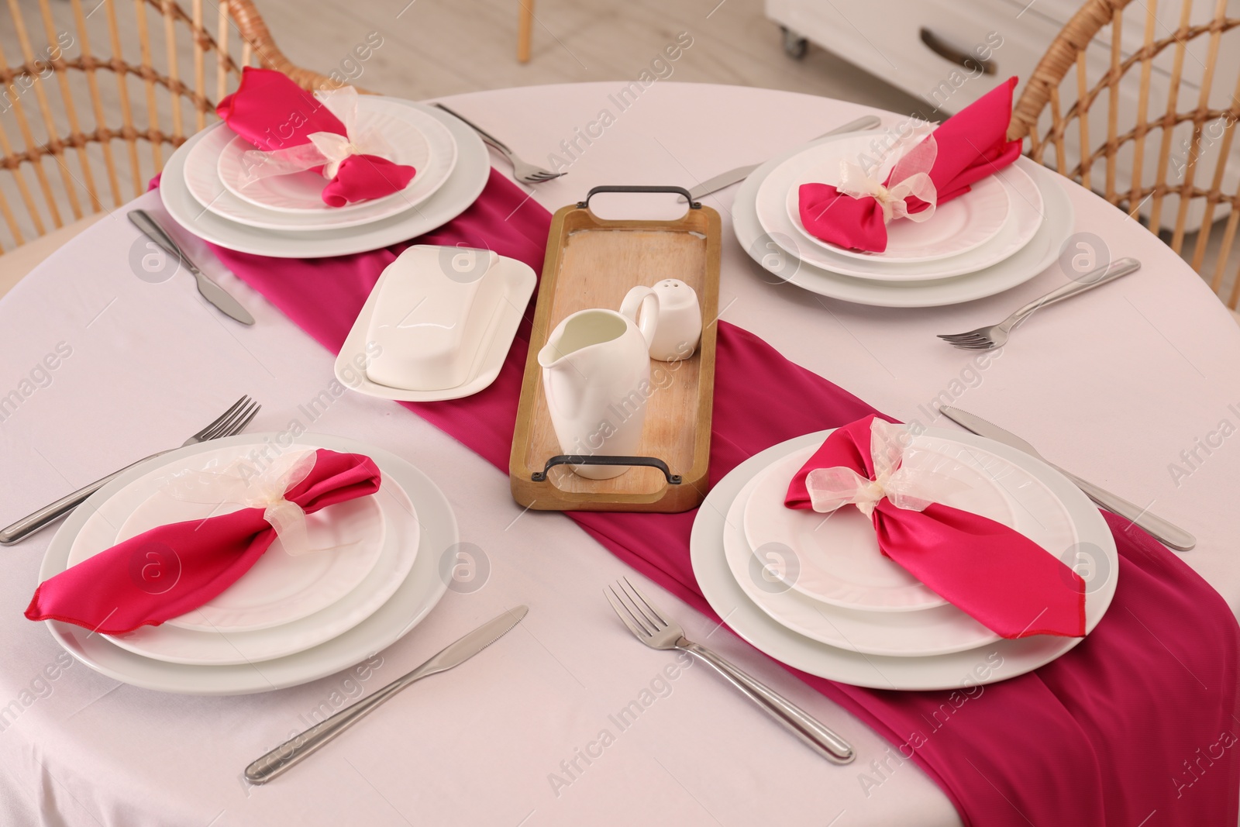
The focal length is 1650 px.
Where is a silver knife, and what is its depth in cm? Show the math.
Location: (380, 696)
Endpoints: (246, 777), (528, 607)
Apparent size = √((528 − 246)² + (777 − 607)²) = 329 px
Real size ≈ 19.9 cm
Distance from the camera = focal length × real size ÷ apparent size = 1650 × 19.9 ÷ 329 = 99.8 cm
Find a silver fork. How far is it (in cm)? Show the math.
Location: (748, 684)
Endpoints: (604, 590), (852, 759)
Apparent size = √((852 − 604)² + (759 − 590)²) = 300 px
Real size ≈ 18.5 cm
Distance from the camera = focal length × real size ÷ apparent size = 1650 × 18.5 ÷ 300 = 101.8 cm
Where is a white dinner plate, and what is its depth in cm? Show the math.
Location: (894, 666)
Endpoints: (697, 580), (1110, 599)
Apparent size = √((1110 − 697)² + (599 − 580)²) = 413 px
Real size ≈ 25.6 cm
Distance from the camera = focal length × real size ÷ apparent size = 1650 × 25.6 ÷ 413 = 102.3 cm
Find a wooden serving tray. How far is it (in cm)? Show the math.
Location: (675, 384)
Endpoints: (607, 508), (640, 188)
Apparent size = √((640 − 607)² + (508 − 188)²) = 322 px
Real size ≈ 24.3 cm
Distance from the camera = focal length × real size ÷ apparent size = 1650 × 24.3 ÷ 322 = 124.5 cm
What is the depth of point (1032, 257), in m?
1.31
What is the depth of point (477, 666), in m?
1.03
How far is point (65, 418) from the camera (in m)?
1.20
